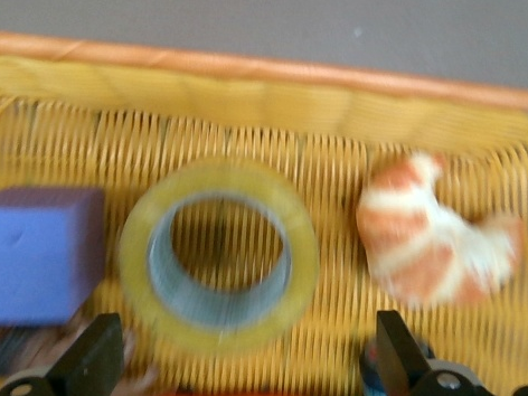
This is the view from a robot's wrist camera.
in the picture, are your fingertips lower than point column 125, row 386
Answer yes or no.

no

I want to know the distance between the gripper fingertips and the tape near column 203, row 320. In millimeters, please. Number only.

98

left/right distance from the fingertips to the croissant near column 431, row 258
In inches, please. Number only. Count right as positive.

+3.8

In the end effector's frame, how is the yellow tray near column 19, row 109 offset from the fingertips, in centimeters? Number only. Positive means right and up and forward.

(-14.8, +7.9, +11.2)

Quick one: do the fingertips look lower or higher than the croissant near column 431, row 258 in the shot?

lower

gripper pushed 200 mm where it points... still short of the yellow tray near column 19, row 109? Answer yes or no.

no

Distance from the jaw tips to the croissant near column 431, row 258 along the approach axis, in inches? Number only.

3.0

